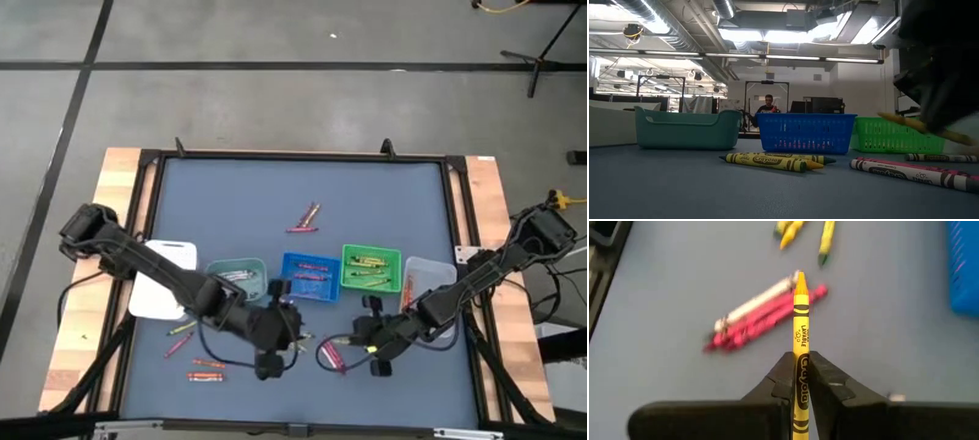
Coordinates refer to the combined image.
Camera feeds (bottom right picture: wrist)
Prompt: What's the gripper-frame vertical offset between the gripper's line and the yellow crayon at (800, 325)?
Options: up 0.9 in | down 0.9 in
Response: up 0.9 in

